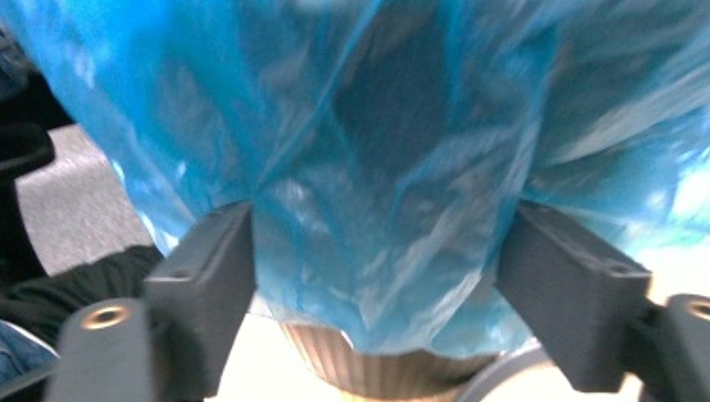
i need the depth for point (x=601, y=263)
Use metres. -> About 0.071 m from the camera.
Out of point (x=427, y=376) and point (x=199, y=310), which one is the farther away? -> Point (x=427, y=376), it's more distant.
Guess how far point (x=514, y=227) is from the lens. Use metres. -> Maybe 0.094 m.
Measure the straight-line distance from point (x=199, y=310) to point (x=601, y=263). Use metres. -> Somewhere around 0.068 m.
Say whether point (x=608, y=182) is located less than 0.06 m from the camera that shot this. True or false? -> false
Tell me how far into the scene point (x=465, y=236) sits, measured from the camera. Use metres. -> Maybe 0.098 m.
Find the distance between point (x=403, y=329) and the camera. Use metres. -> It's roughly 0.124 m from the lens.
